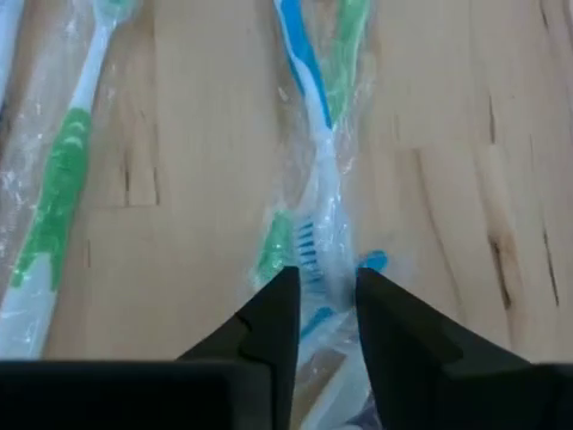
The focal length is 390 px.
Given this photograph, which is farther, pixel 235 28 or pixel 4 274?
pixel 235 28

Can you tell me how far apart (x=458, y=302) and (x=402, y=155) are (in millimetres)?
58

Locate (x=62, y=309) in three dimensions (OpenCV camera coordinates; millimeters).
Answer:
(-73, 31, 127)

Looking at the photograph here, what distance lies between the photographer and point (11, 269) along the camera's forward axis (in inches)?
4.95

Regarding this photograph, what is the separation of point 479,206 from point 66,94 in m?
0.158

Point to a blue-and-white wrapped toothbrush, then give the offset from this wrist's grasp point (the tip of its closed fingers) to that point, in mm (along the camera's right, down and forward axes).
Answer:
(324, 159), offset (2, -39, 34)

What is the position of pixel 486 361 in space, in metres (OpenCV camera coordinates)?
(0.030, 0.022, 0.057)

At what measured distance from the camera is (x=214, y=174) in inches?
5.48

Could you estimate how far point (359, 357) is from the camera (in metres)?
0.125

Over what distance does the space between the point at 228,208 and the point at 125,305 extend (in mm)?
47

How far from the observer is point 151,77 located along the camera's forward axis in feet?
0.468

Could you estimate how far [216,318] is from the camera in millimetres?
131

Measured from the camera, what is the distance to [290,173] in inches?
5.58

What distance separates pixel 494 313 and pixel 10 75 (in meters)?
0.194

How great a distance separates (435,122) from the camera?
5.95 inches

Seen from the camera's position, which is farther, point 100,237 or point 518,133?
point 518,133

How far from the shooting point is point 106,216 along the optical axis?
0.437ft
